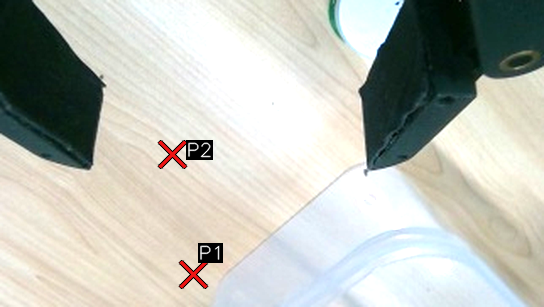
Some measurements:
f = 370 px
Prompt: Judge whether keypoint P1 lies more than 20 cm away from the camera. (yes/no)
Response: Yes.

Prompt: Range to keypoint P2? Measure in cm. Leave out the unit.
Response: 24.8

